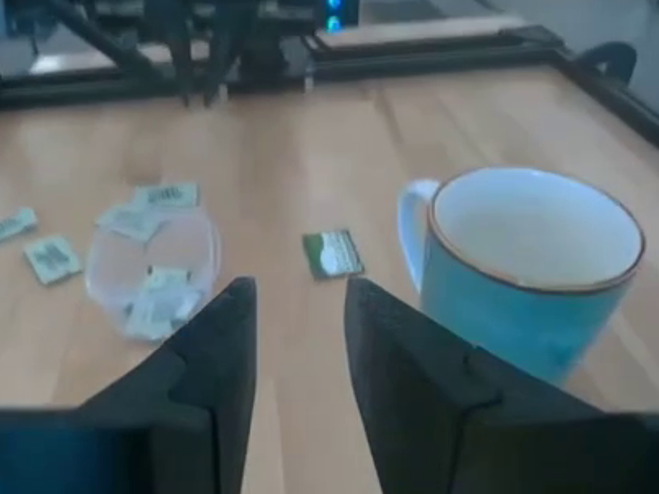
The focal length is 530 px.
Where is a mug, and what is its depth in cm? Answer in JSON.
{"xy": [524, 259], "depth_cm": 23.2}
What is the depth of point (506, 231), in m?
0.249
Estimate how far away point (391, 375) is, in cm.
8.0
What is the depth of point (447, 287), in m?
0.257
